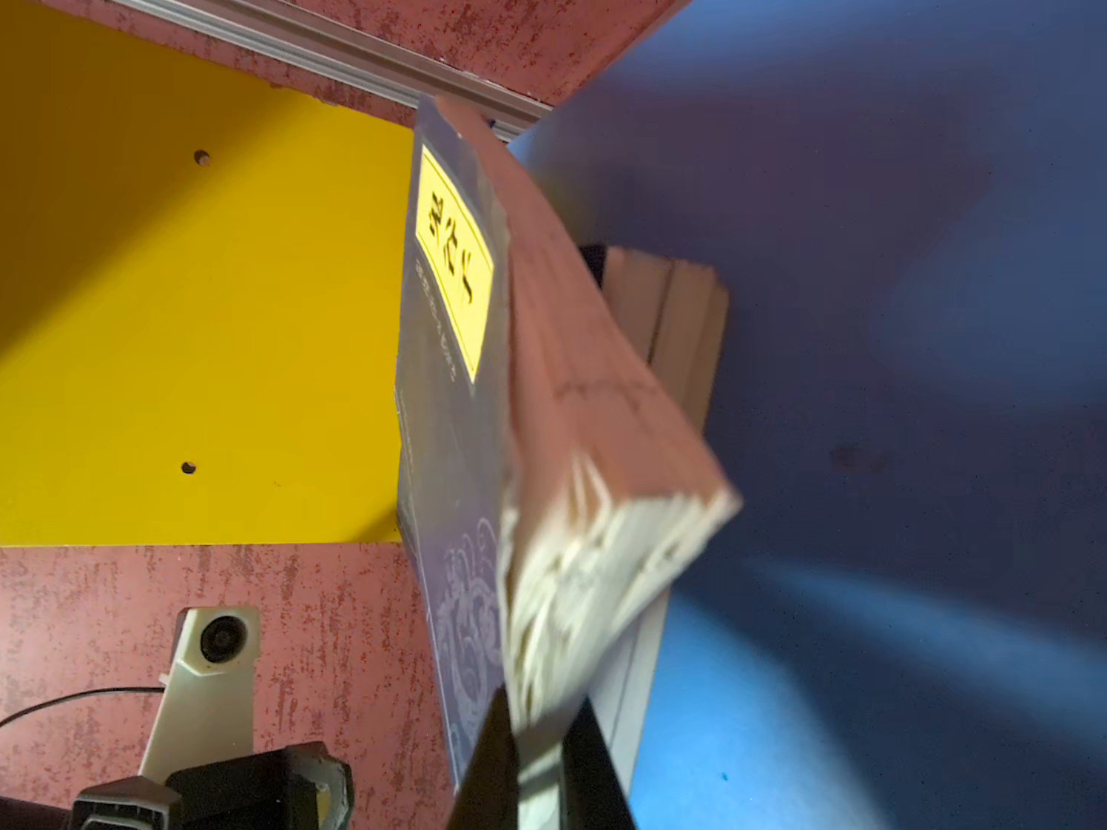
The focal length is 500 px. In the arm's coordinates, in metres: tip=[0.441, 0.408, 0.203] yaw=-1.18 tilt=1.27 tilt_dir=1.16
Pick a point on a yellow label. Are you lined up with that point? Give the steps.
Yellow label: at (448, 232)
Spot straight below the gripper: (691, 696)
Offset right in the image ≈ -0.004 m
Offset up in the image ≈ 0.098 m
Image right, in the arm's axes = (cos(yaw), sin(yaw)) = (cos(-1.18), sin(-1.18)) = (0.381, -0.925)
Image up, in the arm's axes = (-sin(yaw), cos(yaw)) = (0.925, 0.381)
Move = offset right · image right + offset up · image up = -0.004 · (0.381, -0.925) + 0.098 · (0.925, 0.381) = (0.089, 0.041) m
Target = tip + move = (0.441, 0.408) + (0.089, 0.041) = (0.530, 0.449) m
Distance to move = √(0.089² + 0.041²) = 0.098 m
Lined up (within 0.02 m)? 0.098 ≥ 0.02, so no
